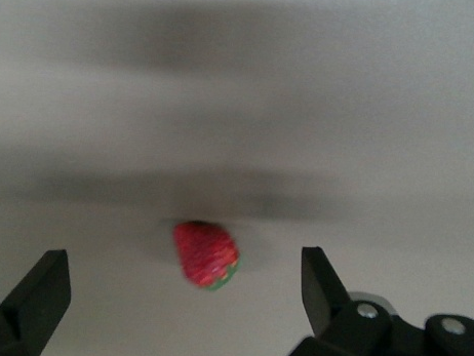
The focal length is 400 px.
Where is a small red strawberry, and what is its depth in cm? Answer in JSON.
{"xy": [208, 255], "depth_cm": 21.2}
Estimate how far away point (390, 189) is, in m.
0.210
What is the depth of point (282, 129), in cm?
20.2
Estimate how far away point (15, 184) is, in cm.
22.3
